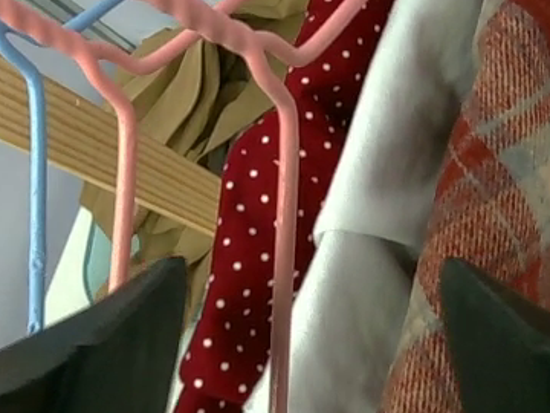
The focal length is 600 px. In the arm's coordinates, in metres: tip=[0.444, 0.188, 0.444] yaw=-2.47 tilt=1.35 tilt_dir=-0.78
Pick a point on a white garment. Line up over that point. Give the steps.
White garment: at (352, 300)
Spot straight below the gripper: (408, 326)
Gap right in the picture ≈ -0.020 m
Gap up in the picture ≈ 0.012 m
Picture right, in the arm's axes = (cos(yaw), sin(yaw)) = (cos(-2.47), sin(-2.47)) = (-0.783, -0.622)
Picture up, in the arm's axes = (-sin(yaw), cos(yaw)) = (0.622, -0.783)
Move = gap right × picture right + gap up × picture up = -0.020 × (-0.783, -0.622) + 0.012 × (0.622, -0.783) = (0.023, 0.003) m
New position = tip + move = (0.444, 0.188) + (0.023, 0.003) = (0.467, 0.191) m
Distance to move = √(0.023² + 0.003²) = 0.023 m
Lined up to begin with (within 0.02 m)? 0.023 ≥ 0.02, so no
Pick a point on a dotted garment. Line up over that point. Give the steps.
Dotted garment: at (223, 364)
Spot straight below the gripper: (408, 326)
Gap right in the picture ≈ -0.075 m
Gap up in the picture ≈ -0.007 m
Picture right, in the arm's axes = (cos(yaw), sin(yaw)) = (cos(-2.47), sin(-2.47)) = (-0.783, -0.622)
Picture up, in the arm's axes = (-sin(yaw), cos(yaw)) = (0.622, -0.783)
Move = gap right × picture right + gap up × picture up = -0.075 × (-0.783, -0.622) + (-0.007) × (0.622, -0.783) = (0.054, 0.052) m
New position = tip + move = (0.444, 0.188) + (0.054, 0.052) = (0.498, 0.240) m
Distance to move = √(0.054² + 0.052²) = 0.075 m
Lined up to begin with (within 0.02 m)? 0.075 ≥ 0.02, so no
